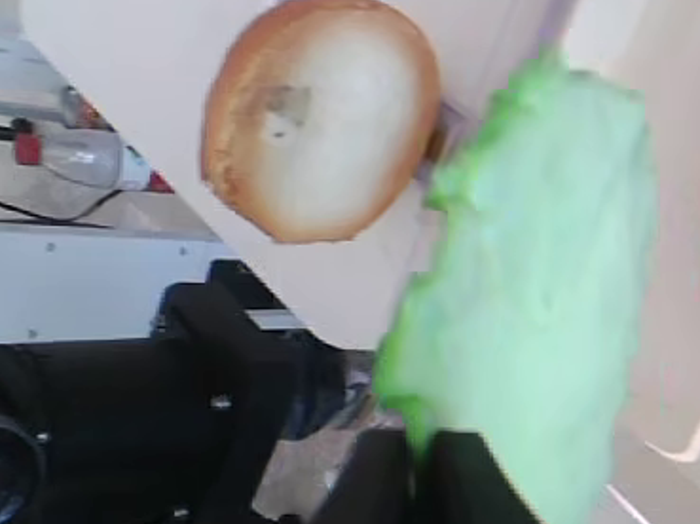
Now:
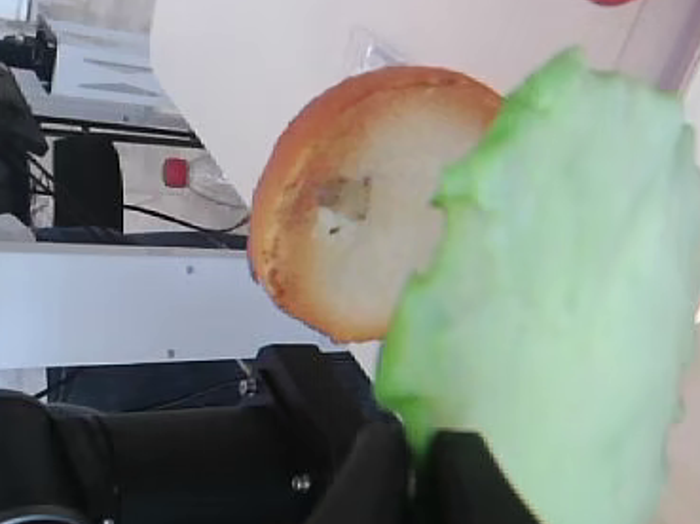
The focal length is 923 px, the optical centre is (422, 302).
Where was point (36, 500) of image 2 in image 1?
out of view
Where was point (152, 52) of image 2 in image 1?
[23, 13]
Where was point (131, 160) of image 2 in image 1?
out of view
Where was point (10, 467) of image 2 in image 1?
out of view
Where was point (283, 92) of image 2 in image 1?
[180, 43]
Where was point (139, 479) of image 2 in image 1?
[66, 400]
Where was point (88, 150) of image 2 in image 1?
out of view
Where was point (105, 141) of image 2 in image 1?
out of view
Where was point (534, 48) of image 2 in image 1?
out of view
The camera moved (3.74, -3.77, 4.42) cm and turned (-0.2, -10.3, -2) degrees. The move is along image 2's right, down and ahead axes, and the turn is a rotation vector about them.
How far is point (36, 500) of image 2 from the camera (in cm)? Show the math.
Match in image 1: out of view, so can't triangulate
Depth ≈ 37.0 cm
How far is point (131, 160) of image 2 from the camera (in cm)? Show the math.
Match in image 1: out of view, so can't triangulate
Depth ≈ 226.3 cm
